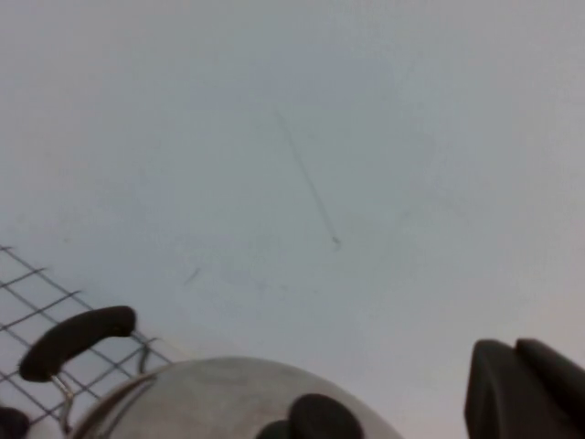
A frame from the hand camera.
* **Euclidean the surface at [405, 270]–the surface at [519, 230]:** 86 millimetres
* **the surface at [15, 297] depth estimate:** 569 millimetres
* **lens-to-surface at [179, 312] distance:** 529 millimetres
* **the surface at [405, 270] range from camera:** 421 millimetres
